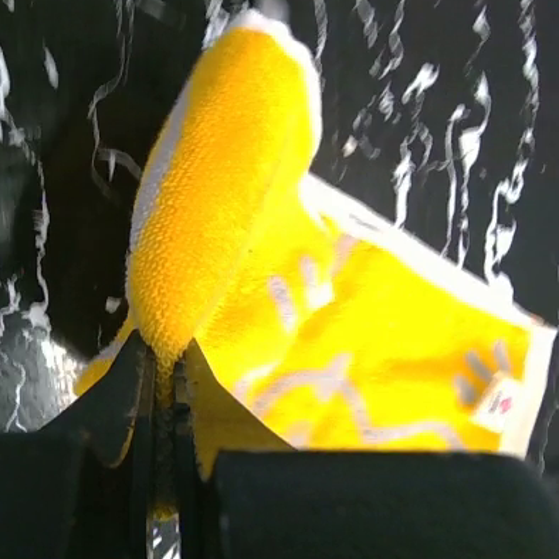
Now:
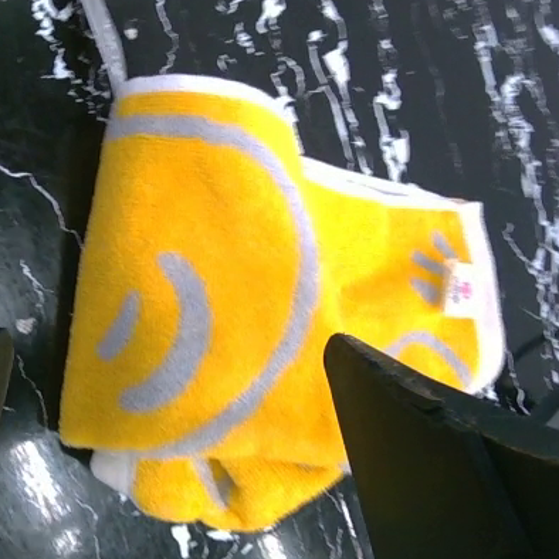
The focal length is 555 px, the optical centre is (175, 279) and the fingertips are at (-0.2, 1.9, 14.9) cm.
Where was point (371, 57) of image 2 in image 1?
[507, 146]
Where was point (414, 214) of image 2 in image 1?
[485, 318]
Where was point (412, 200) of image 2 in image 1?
[488, 303]
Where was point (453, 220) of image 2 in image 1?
[521, 338]
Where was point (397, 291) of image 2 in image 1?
[437, 381]
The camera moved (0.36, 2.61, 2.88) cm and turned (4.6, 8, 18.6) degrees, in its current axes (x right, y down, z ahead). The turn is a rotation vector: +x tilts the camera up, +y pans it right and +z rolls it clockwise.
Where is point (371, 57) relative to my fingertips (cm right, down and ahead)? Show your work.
Match in image 1: (507, 146)
Lens distortion: small
Without the rotation = (507, 146) rotated by (-4.6, -8, -18.6) degrees = (358, 120)
Shift in y = 120 - 57 = 63 px
Pixels from centre = 120 - 279 = -159 px
Depth = (focal length * move down - pixels from centre * move ahead) / shift = (555 * 2.61 - (-159) * 2.88) / 63 = (1448.55 - (-457.92)) / 63 = 1906.47 / 63 = 30.3 cm
Right of the camera = (x - centre x) * depth / focal length = (371 - 175) * 30.3 / 555 = 10.7 cm
Down from the camera = (y - centre y) * depth / focal length = (57 - 279) * 30.3 / 555 = -12.1 cm
From the fingertips = (right, down, depth) - fingertips = (10.7, -12.1, 30.3) - (-0.2, 1.9, 14.9) = (10.9, -14.0, 15.4) cm
Would the fingertips close on that exact spot? no
